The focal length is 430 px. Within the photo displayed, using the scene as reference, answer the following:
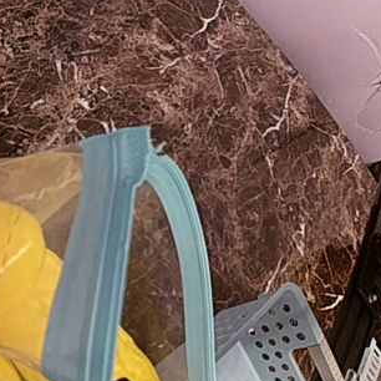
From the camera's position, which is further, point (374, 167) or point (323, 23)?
point (374, 167)

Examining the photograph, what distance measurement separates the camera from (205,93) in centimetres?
49.2

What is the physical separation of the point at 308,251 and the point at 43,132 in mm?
338

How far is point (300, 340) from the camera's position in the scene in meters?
0.347

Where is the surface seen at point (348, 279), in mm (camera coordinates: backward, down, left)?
(-545, 118, -215)

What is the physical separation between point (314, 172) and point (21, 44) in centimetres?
40.9

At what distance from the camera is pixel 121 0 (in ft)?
1.532

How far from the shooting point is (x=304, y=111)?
625 millimetres

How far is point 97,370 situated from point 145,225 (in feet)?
0.979

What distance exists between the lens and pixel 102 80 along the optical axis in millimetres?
402

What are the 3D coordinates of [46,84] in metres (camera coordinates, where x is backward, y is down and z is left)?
(-0.359, -0.096, 0.127)

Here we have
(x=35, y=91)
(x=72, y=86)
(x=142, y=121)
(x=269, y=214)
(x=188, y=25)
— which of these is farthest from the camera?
(x=188, y=25)

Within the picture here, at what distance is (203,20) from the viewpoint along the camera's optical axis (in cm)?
55.5

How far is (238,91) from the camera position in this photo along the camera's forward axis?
0.537 meters

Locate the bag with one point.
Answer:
(10, 182)

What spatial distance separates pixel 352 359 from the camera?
49.7 cm

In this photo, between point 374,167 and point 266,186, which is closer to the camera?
point 266,186

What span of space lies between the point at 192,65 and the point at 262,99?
11.8 cm
